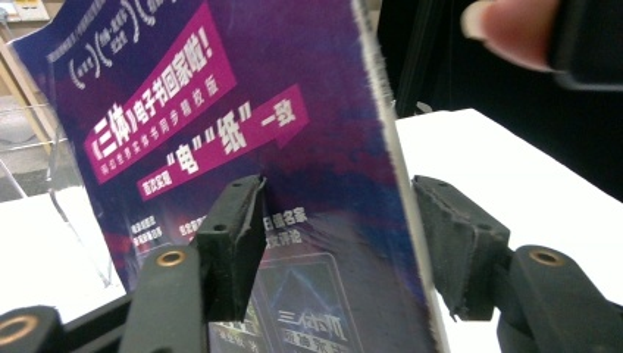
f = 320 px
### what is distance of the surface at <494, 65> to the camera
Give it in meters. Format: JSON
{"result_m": 1.218}

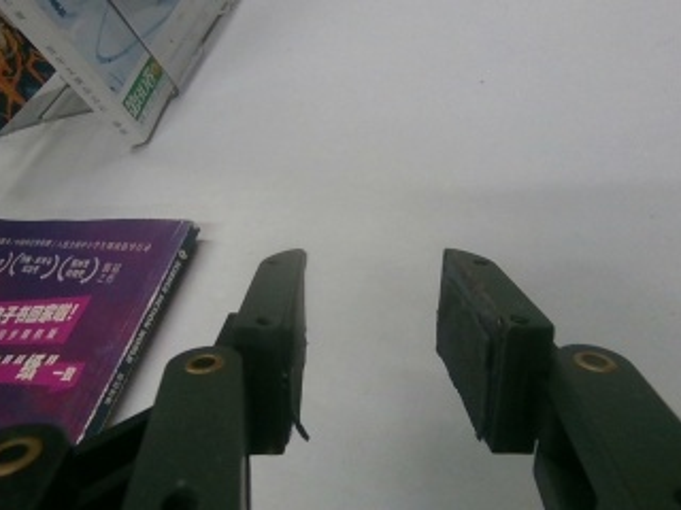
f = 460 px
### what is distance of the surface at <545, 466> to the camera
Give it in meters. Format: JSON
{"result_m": 0.071}

